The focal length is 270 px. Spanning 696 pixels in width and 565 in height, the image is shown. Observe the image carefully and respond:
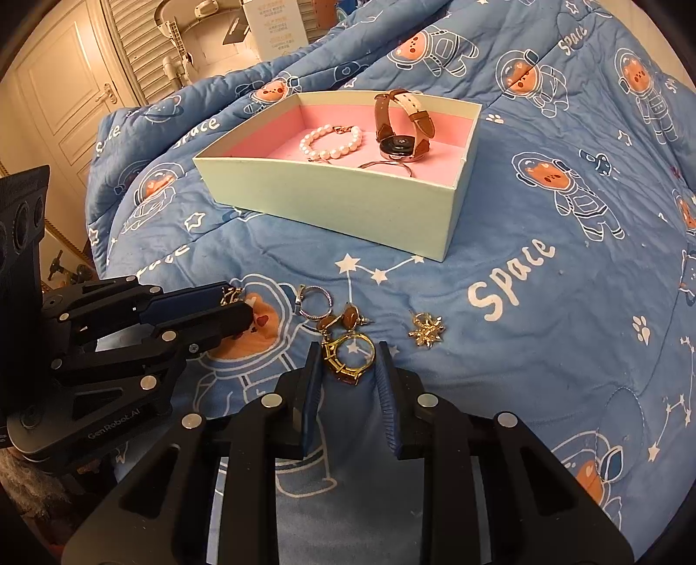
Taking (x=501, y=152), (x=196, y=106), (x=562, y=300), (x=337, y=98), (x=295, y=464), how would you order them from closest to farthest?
(x=295, y=464), (x=562, y=300), (x=501, y=152), (x=337, y=98), (x=196, y=106)

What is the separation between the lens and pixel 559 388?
90 mm

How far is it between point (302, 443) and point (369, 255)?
0.356 feet

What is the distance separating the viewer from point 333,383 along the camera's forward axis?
11.3 cm

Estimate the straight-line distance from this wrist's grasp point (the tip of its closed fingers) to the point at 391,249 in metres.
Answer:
0.064

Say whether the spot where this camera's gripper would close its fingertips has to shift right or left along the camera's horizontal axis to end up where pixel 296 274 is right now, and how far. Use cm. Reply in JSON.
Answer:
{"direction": "left", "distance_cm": 3.1}

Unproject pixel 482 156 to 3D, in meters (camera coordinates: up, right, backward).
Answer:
(0.111, 0.121, -0.199)

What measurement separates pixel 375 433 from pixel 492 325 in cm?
7.5

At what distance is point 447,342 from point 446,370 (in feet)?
0.044

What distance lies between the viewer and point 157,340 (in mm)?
93

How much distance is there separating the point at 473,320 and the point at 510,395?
0.042m

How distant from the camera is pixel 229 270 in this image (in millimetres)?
163

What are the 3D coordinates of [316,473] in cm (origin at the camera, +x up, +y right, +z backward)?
(-7.8, -1.3, -8.8)

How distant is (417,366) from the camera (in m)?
0.113

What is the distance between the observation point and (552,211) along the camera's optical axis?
149 millimetres

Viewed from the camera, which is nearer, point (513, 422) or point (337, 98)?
point (513, 422)

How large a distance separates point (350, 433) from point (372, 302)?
2.57 inches

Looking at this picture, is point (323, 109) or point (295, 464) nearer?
point (295, 464)

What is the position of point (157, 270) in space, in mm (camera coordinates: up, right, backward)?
(8, -151, -174)

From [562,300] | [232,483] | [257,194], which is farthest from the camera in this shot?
[257,194]

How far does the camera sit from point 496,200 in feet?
0.539

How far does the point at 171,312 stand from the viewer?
0.414ft

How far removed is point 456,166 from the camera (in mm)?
196

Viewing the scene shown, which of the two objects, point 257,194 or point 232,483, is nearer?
point 232,483

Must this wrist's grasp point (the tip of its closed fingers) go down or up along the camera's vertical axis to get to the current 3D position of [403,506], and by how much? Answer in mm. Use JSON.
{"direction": "down", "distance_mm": 52}

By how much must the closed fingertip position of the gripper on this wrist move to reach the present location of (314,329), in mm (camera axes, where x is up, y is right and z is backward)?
(12, -17, -2)
